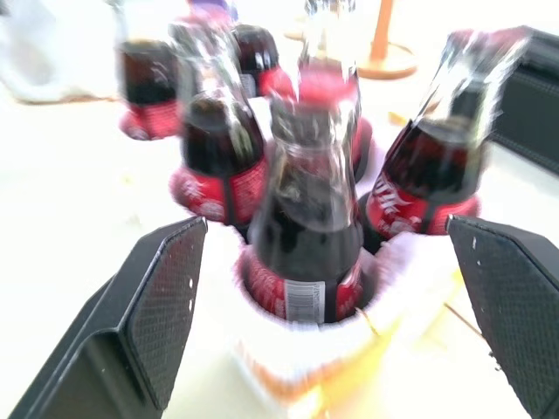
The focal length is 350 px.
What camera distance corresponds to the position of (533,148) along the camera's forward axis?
0.354 meters

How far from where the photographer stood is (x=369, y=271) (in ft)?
0.563

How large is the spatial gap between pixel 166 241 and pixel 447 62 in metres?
0.138

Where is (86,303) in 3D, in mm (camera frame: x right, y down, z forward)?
(-34, 17, 62)

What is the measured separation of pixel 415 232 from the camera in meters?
0.182

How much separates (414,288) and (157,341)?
0.125m

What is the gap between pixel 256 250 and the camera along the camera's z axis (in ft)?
0.504

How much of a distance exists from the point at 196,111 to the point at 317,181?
0.279ft

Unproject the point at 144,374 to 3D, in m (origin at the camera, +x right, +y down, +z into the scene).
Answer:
(-0.024, 0.030, 0.062)

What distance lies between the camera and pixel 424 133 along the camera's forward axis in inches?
6.55

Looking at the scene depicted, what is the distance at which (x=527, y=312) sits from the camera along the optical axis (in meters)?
0.068

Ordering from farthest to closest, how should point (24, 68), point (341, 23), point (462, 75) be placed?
1. point (24, 68)
2. point (341, 23)
3. point (462, 75)

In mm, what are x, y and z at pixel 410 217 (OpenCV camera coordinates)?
(71, 4, 179)

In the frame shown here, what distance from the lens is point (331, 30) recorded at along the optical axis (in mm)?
193

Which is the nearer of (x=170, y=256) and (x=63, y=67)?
(x=170, y=256)

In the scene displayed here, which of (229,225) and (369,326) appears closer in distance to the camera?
(369,326)

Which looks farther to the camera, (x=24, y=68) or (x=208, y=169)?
(x=24, y=68)

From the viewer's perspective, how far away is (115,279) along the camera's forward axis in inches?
2.56

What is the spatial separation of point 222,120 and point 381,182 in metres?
0.092

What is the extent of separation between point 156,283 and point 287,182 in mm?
70

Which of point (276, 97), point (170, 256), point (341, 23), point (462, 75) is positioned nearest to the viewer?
point (170, 256)

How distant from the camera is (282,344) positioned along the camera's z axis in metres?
0.140
